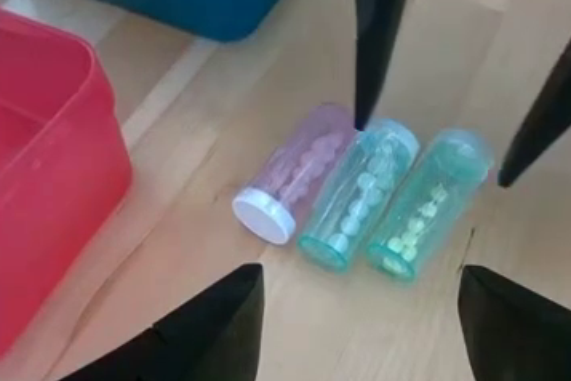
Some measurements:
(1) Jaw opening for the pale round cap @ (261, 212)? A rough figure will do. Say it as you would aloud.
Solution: three centimetres
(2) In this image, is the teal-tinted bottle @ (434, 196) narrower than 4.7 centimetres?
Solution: yes
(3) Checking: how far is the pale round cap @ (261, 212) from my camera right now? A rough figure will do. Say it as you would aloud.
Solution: twenty centimetres
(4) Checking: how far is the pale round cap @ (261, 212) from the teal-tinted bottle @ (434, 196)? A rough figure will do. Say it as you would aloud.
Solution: seven centimetres
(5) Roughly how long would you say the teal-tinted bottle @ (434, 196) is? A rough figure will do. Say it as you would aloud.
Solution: seven centimetres
